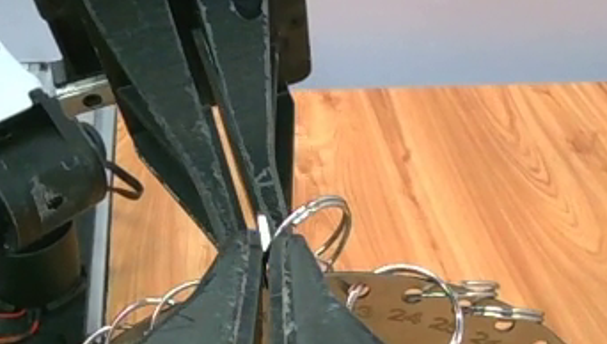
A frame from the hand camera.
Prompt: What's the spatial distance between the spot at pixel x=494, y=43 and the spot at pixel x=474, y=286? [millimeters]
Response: Looks like 352 millimeters.

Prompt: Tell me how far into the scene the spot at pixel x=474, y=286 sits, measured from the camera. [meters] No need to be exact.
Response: I'd say 0.56 meters.

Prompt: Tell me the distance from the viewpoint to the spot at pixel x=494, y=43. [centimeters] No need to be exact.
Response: Close to 82 centimeters.

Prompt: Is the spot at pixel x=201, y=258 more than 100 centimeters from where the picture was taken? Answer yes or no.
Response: no

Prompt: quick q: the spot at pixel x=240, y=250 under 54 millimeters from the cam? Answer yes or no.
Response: no

